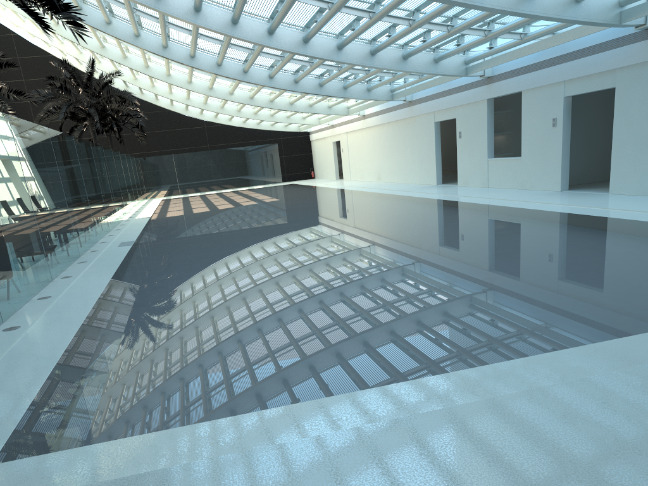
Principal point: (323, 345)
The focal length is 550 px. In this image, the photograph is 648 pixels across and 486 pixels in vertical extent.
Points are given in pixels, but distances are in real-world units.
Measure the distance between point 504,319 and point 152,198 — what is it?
35.8 m

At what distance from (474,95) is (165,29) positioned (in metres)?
9.80

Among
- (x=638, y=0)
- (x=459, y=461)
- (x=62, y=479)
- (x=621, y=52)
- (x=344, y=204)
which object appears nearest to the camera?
(x=459, y=461)

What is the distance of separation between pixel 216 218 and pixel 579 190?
10900mm

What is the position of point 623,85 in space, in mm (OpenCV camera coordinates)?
(6369, -5537, 11753)

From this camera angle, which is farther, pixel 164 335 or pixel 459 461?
pixel 164 335

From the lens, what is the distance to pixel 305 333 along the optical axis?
5230 mm

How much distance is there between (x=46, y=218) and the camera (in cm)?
978

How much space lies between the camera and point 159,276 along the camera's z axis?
9.01 meters

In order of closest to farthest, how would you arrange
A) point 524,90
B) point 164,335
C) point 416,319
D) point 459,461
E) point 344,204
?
point 459,461 → point 416,319 → point 164,335 → point 524,90 → point 344,204

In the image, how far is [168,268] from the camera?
964 cm

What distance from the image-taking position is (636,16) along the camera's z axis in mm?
10139

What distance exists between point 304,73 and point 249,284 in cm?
1423

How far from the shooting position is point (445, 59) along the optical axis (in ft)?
52.0

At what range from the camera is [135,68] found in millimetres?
24590

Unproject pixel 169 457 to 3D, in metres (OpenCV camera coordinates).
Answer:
(-0.89, 0.65, 3.19)

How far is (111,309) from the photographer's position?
23.2 feet

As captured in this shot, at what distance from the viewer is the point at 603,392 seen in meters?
3.34

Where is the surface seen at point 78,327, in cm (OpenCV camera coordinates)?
(-283, -21, 637)

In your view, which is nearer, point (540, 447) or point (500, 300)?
point (540, 447)

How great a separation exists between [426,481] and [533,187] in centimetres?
1468

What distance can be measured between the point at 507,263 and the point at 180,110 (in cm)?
3477

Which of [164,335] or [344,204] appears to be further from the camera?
[344,204]
